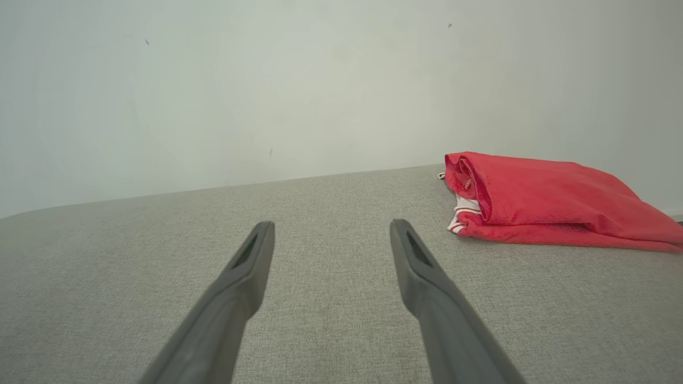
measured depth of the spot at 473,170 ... 0.325 m.
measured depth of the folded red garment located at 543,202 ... 0.273 m.
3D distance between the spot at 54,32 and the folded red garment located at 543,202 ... 0.861 m.
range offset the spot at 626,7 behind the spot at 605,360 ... 0.366 m.
